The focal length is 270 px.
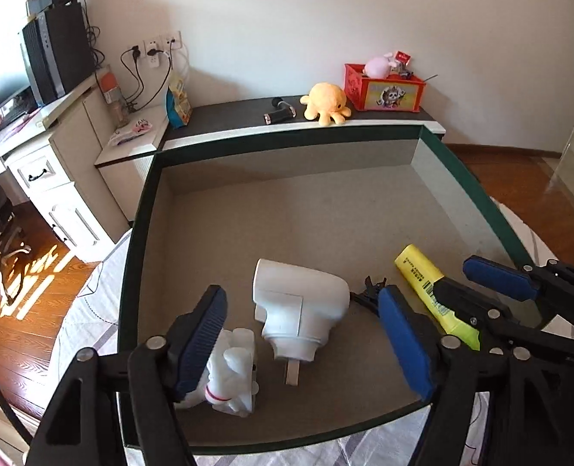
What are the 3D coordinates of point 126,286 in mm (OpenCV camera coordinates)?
(-100, 34, 142)

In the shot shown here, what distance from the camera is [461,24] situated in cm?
83.1

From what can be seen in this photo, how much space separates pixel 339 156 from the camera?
260 millimetres

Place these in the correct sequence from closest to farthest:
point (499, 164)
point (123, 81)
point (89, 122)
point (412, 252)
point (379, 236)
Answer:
point (412, 252) → point (379, 236) → point (89, 122) → point (123, 81) → point (499, 164)

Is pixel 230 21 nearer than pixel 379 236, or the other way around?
pixel 379 236

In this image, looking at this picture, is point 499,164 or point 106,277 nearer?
point 106,277

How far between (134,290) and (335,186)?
0.671 feet

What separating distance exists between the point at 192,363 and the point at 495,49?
6.190ft

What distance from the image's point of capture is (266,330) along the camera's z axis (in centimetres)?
14.5

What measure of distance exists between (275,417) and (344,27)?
129.3 centimetres

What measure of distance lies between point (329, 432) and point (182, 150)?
23.8cm

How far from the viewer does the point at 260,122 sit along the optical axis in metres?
0.951

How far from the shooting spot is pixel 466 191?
0.650ft

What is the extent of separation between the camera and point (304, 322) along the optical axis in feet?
0.459

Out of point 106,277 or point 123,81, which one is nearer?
point 106,277

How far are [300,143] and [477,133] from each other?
6.090 ft

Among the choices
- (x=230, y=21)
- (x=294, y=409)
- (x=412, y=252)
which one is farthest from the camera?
(x=230, y=21)

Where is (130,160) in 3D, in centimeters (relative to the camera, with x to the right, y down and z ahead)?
(-58.9, -26.2, 84.1)

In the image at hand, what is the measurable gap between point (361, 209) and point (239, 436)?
0.701ft

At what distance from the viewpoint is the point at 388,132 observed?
24.6 centimetres

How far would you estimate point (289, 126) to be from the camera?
913 mm

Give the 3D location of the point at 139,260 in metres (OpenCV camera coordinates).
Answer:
(-0.103, 0.020, 0.165)

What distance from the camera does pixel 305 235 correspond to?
225 mm
